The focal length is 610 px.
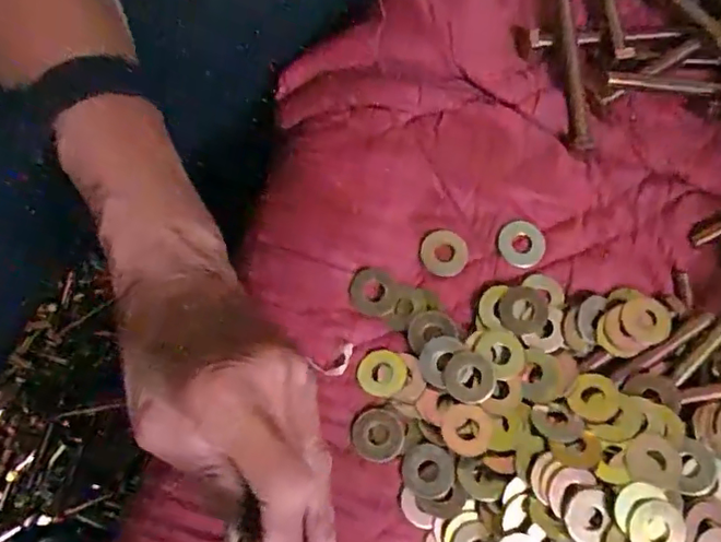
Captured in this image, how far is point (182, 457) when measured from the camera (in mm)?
253

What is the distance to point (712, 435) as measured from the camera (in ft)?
0.94

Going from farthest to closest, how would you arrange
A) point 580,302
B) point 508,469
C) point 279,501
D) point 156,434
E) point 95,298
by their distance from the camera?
point 95,298 → point 580,302 → point 508,469 → point 156,434 → point 279,501

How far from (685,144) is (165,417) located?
0.31m

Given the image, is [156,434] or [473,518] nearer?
[156,434]

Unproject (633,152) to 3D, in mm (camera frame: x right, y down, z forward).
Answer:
(150, -65, 336)

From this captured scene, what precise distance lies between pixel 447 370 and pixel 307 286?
8.3 centimetres

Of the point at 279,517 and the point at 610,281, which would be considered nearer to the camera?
the point at 279,517

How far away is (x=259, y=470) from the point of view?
0.22 m

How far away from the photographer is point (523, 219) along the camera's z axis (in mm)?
324

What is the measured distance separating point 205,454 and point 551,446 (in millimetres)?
155

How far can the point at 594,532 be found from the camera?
0.27 meters

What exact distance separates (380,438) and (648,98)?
0.780ft

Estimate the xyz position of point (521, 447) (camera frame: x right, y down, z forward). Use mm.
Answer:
(76, 83, 287)

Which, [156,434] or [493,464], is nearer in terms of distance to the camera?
[156,434]

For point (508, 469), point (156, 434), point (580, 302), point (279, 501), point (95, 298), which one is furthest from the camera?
point (95, 298)

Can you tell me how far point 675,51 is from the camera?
1.160ft

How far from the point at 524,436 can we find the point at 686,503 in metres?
0.07

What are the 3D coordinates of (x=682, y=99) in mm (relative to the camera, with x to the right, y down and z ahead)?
(183, -97, 346)

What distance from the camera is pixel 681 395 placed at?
29.4 cm

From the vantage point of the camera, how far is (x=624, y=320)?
31.3 centimetres

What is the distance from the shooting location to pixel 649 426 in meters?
0.29
